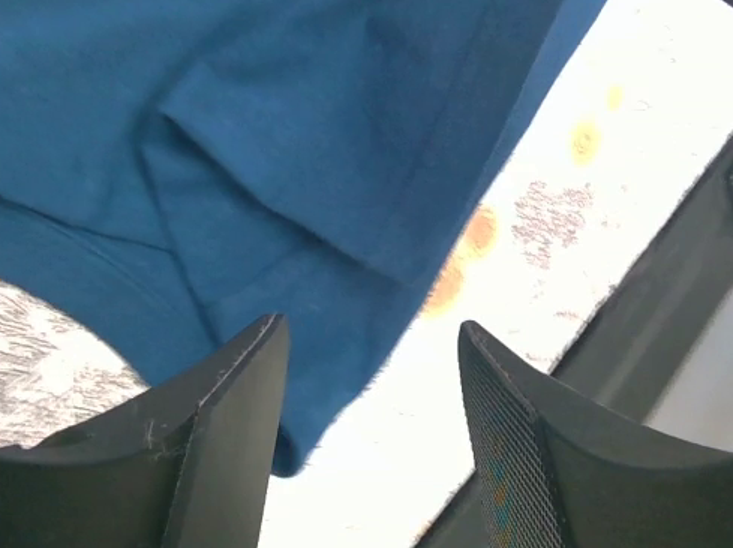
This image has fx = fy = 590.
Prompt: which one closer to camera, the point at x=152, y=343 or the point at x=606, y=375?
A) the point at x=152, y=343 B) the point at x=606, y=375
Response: A

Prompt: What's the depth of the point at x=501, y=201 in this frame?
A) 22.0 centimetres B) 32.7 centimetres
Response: B

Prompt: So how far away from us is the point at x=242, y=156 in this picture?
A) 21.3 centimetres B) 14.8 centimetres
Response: A

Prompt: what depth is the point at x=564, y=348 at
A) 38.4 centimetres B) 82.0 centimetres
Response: A

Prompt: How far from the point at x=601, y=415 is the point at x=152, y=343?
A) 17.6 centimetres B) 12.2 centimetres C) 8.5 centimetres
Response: A

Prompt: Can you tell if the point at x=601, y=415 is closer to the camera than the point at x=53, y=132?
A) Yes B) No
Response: A

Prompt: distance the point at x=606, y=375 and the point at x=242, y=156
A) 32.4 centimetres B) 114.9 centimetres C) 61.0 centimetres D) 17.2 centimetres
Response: A

